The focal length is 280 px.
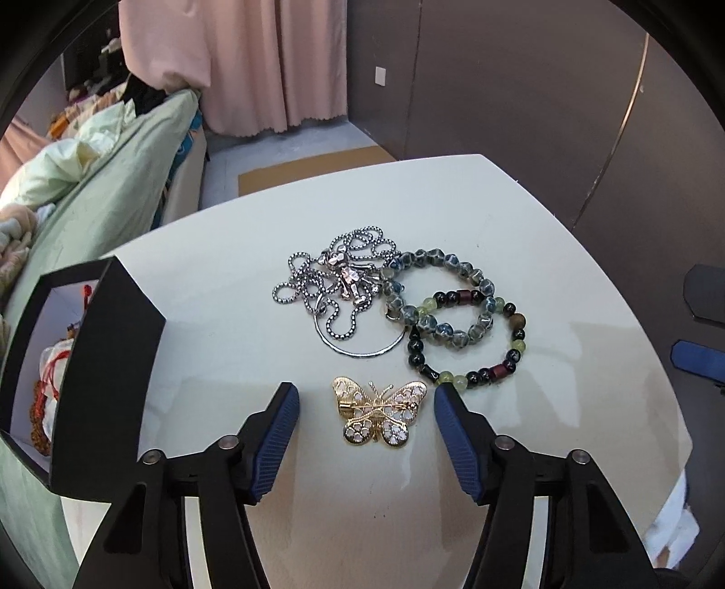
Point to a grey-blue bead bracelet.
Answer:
(442,297)

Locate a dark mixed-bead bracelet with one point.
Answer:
(471,345)

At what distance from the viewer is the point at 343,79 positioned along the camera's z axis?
106.9 cm

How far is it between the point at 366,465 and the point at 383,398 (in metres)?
0.03

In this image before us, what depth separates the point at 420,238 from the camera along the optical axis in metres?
0.18

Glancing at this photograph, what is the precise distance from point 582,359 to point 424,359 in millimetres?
102

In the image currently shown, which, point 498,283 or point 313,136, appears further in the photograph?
point 313,136

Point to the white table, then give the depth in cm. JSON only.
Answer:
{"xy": [226, 317], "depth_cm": 14.4}

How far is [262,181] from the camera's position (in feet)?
3.27

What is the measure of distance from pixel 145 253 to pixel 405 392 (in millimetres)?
222

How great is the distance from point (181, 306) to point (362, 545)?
16.4 cm

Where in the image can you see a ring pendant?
[344, 286]

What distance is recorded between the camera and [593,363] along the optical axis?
0.13m

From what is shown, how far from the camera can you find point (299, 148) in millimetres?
1161

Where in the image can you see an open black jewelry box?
[90,363]

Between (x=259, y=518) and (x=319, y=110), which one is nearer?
(x=259, y=518)

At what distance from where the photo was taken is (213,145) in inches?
45.67

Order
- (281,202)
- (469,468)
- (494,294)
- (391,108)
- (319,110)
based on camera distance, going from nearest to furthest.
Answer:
(469,468)
(494,294)
(281,202)
(391,108)
(319,110)

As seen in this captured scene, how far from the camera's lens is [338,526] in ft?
0.30

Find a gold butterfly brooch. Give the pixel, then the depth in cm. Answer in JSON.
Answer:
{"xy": [378, 415], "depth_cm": 11.8}

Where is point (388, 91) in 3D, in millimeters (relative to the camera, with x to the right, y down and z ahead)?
(97, -933, 883)

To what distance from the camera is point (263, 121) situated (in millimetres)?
1148

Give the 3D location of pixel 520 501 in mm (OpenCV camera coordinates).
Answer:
(39, 46, 50)
